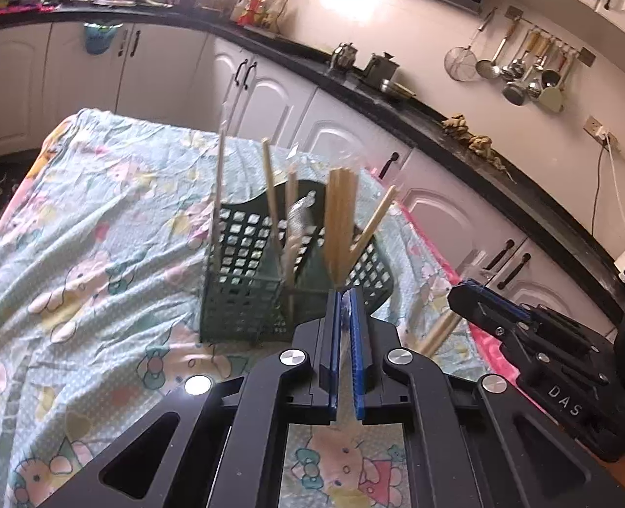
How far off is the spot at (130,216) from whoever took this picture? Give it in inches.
About 13.8in.
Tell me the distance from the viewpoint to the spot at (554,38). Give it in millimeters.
About 673mm.
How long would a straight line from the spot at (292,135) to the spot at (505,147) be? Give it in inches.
About 34.0in.
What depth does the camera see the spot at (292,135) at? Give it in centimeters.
About 99.9cm.
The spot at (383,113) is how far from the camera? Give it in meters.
About 0.745m.
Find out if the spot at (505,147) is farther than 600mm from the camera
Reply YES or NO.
YES.
